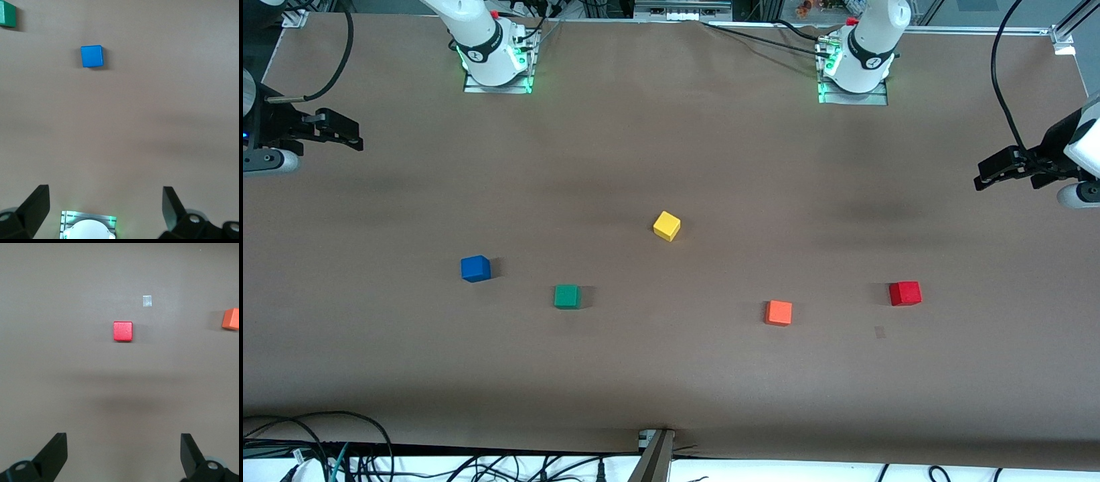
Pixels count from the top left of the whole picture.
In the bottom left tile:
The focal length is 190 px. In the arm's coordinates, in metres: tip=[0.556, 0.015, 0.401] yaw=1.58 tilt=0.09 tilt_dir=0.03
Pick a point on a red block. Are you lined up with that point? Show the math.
Red block: at (123, 331)
Where the gripper would land: (132, 361)
Error right in the picture ≈ -0.021 m
Error up in the picture ≈ 0.087 m
Picture right, in the arm's axes = (cos(yaw), sin(yaw)) = (cos(1.58), sin(1.58)) = (-0.009, 1.000)
Picture up, in the arm's axes = (-sin(yaw), cos(yaw)) = (-1.000, -0.009)
Move = error right × picture right + error up × picture up = -0.021 × (-0.009, 1.000) + 0.087 × (-1.000, -0.009) = (-0.087, -0.022) m
Goal = tip + move = (0.556, 0.015) + (-0.087, -0.022) = (0.469, -0.007) m
Distance to move = √((-0.087)² + (-0.022)²) = 0.090 m
Lined up (within 0.02 m)? 0.090 ≥ 0.02, so no
